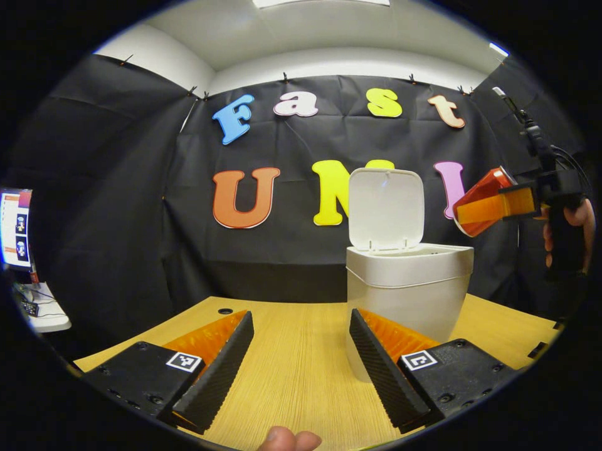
the spot at [357, 314]–the white desktop bin at pixel [407, 282] distance: 11.2 centimeters
the spot at [185, 287] to the spot at [248, 210] straight line: 47.9 centimeters
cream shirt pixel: Not visible
pixel of the wooden table: [295, 369]
the spot at [382, 369] depth: 6.8 centimeters
